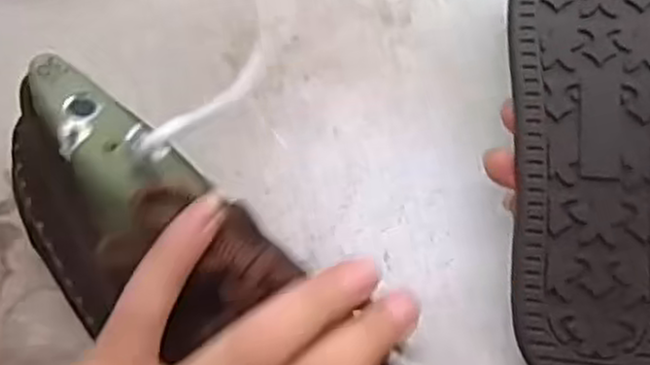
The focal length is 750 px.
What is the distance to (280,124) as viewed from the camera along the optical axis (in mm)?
377

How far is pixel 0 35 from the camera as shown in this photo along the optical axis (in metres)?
0.392

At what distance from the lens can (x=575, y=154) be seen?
306 millimetres

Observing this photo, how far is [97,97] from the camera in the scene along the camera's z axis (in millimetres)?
299

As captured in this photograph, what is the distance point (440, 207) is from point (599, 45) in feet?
0.340

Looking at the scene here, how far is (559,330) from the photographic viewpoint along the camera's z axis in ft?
1.026

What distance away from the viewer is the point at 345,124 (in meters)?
0.377

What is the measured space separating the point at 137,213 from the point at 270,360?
69mm

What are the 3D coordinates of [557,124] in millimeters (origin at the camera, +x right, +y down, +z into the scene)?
(95, -24, 308)

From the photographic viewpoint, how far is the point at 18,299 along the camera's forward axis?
35.0cm

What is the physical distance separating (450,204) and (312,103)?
0.281 ft

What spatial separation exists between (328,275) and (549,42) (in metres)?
0.136

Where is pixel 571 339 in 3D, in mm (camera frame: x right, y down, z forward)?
(98, 61, 312)

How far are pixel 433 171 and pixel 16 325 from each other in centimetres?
20.6

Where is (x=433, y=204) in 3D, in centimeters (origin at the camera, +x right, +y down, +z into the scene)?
(5.1, 0.9, 36.0)

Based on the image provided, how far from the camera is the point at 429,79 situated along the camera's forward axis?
38.0 centimetres

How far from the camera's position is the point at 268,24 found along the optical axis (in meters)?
0.395

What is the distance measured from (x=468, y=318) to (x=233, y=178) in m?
0.126
